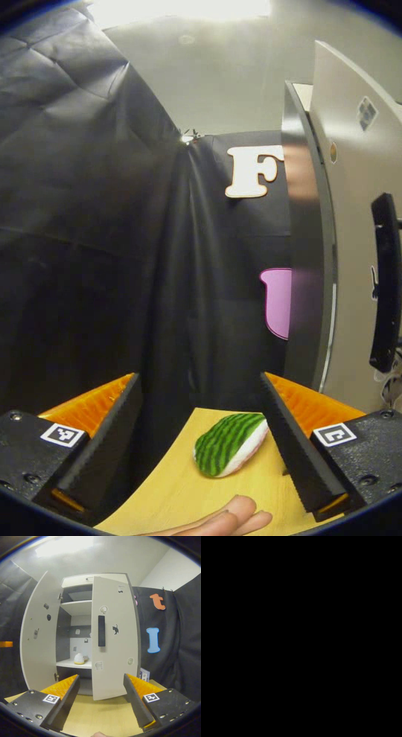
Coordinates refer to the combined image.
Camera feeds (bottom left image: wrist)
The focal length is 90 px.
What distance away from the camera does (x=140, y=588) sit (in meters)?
0.968

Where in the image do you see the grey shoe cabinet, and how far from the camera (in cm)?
(89, 580), 56.2 cm

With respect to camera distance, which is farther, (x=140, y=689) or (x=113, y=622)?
(x=113, y=622)

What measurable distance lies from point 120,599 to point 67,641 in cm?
58.8

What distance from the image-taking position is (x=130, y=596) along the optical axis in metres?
0.486

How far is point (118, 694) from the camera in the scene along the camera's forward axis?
1.268 ft

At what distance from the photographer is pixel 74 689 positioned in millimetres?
103

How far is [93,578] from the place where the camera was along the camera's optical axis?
16.70 inches

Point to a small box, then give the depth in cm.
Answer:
[144,674], 48.6 cm

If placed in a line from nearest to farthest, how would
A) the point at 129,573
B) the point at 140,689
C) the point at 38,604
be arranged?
the point at 140,689
the point at 38,604
the point at 129,573

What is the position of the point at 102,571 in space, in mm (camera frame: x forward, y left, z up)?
(1535, -52, 1716)

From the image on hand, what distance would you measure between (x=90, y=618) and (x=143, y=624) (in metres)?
0.579

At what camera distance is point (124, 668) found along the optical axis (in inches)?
16.30

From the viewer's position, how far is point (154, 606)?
89.5 cm

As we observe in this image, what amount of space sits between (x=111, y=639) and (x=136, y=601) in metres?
0.834

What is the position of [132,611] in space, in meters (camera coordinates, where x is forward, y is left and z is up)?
(0.471, -0.184, 0.161)

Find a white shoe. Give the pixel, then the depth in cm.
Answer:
(79, 658), 52.0 cm

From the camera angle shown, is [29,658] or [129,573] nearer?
[29,658]

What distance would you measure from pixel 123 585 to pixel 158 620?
663 millimetres

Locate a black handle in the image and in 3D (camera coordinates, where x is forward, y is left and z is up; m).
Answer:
(101,630), at (0.385, -0.005, 0.028)

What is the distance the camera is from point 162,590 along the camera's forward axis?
905 millimetres
